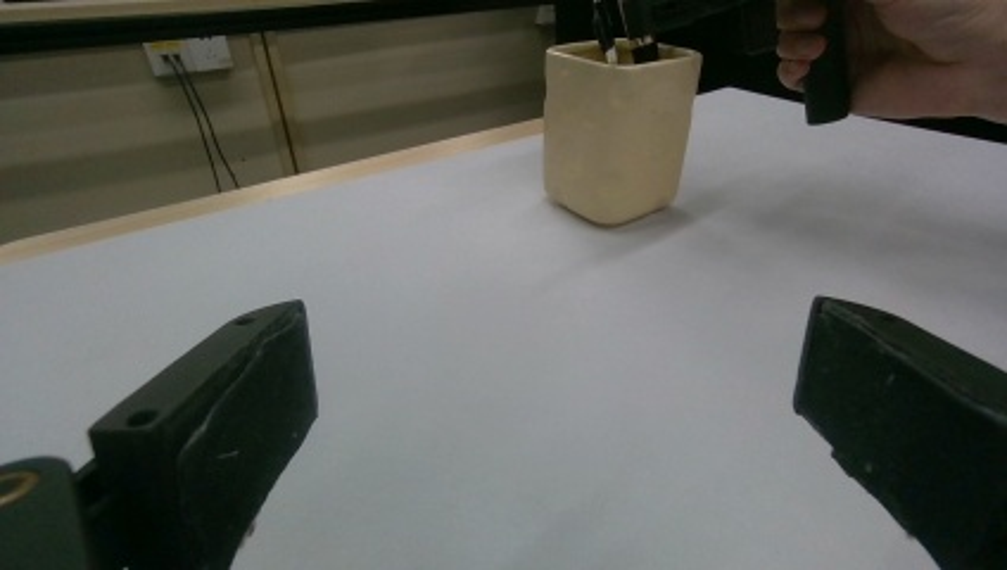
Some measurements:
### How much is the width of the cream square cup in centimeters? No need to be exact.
10

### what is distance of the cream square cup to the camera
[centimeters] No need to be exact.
32

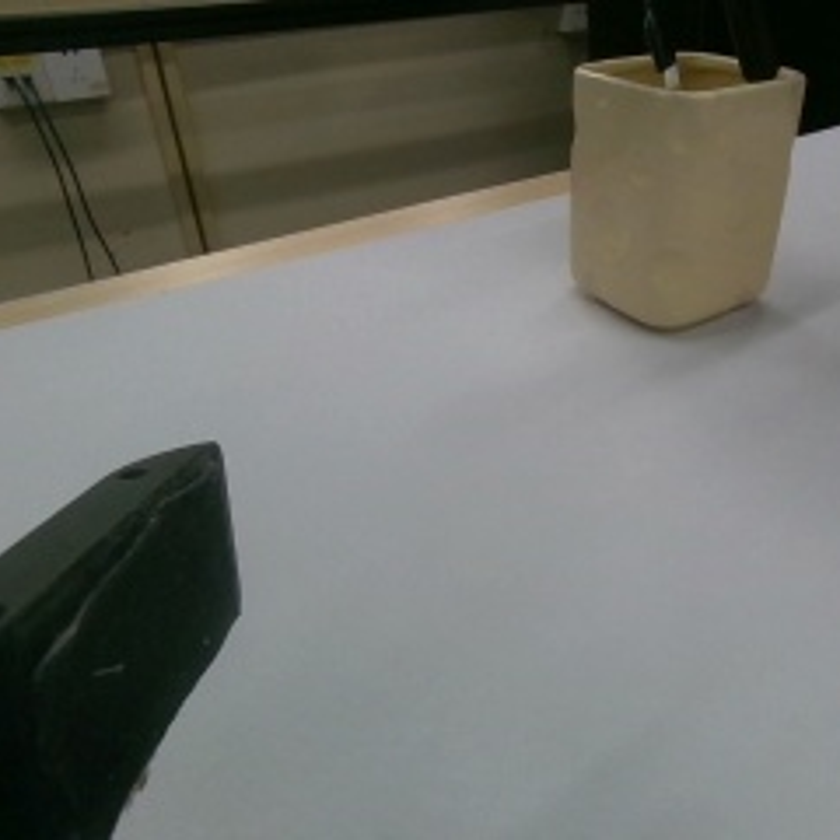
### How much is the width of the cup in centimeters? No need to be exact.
10

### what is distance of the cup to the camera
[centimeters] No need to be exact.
32

